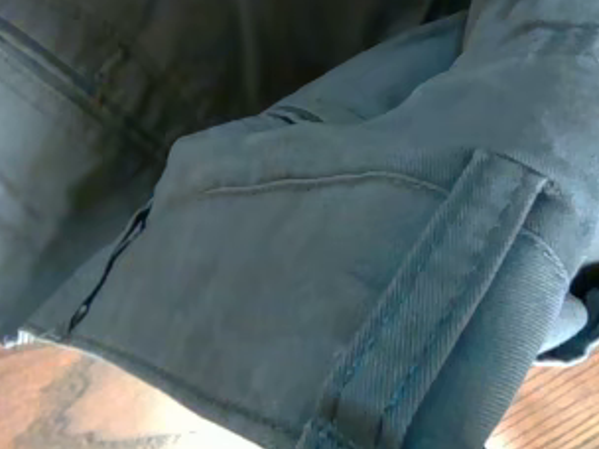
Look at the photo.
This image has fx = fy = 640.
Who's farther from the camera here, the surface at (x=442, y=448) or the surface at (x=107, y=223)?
the surface at (x=107, y=223)
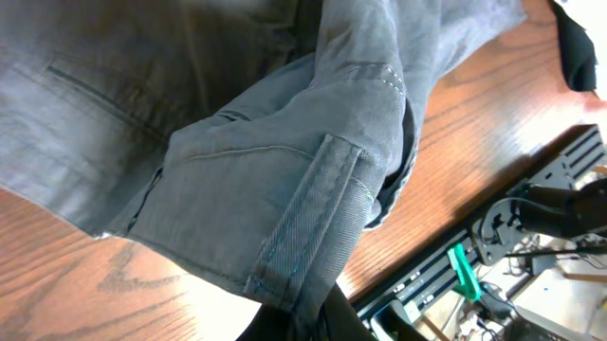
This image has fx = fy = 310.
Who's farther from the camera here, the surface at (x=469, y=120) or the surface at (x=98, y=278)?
the surface at (x=469, y=120)
